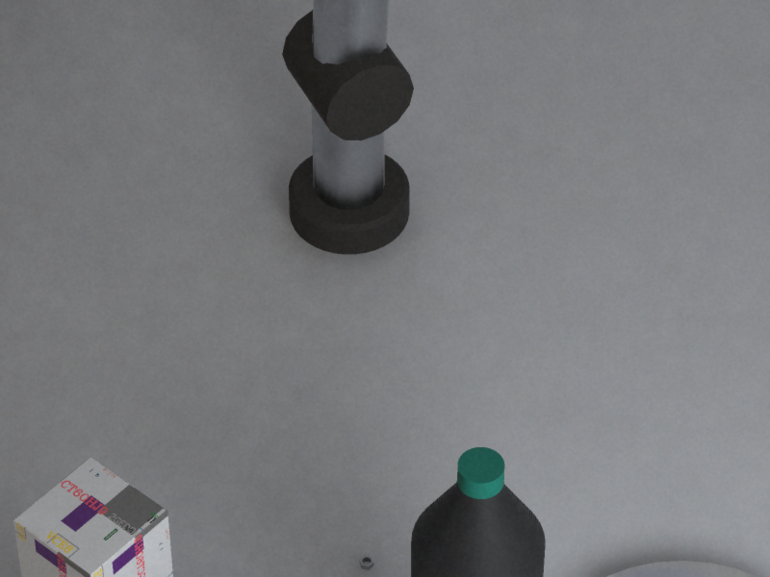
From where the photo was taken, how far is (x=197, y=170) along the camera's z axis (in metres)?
2.521

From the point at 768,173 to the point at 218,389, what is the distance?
20.32 inches

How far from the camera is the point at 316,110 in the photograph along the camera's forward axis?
7.743 ft

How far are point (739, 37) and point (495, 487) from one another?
0.854 m

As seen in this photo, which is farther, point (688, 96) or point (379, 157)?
point (688, 96)

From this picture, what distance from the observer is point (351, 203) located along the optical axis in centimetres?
243.5

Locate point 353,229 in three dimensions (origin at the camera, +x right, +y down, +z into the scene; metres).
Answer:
(-0.025, -0.048, 2.429)

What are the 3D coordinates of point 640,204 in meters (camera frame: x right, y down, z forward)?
(0.214, -0.070, 2.494)

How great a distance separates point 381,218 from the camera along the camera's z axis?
2.435 m

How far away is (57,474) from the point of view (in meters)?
2.294

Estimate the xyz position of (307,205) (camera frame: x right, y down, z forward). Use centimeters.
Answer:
(-6.3, -6.8, 244.4)

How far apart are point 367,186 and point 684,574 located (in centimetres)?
43.6

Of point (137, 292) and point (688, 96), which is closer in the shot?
point (137, 292)

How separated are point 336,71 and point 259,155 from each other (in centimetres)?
23.0

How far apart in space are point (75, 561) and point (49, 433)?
0.356 meters

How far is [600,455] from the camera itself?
7.571ft

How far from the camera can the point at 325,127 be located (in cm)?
238.0

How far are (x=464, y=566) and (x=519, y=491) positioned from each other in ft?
1.205

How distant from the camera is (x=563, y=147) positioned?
254.0 cm

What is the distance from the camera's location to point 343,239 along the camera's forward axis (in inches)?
95.92
